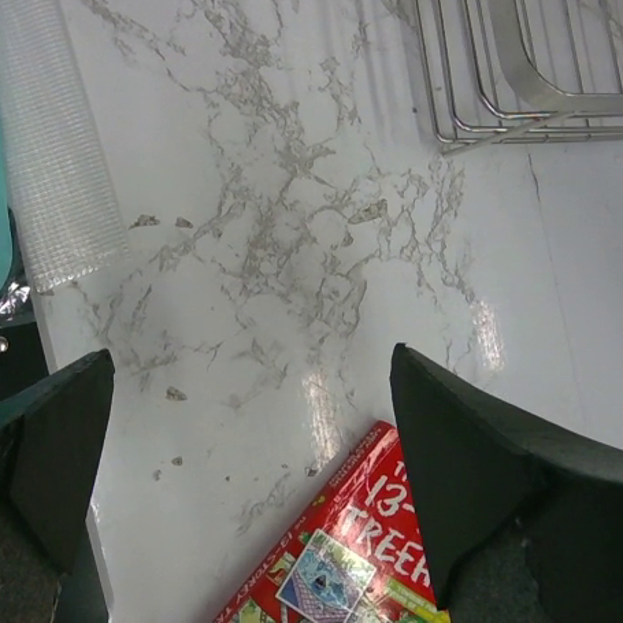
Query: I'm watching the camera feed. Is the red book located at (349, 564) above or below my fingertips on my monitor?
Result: below
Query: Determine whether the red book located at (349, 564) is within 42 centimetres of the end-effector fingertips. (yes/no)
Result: yes
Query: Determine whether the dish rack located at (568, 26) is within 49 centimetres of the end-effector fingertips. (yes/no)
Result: yes
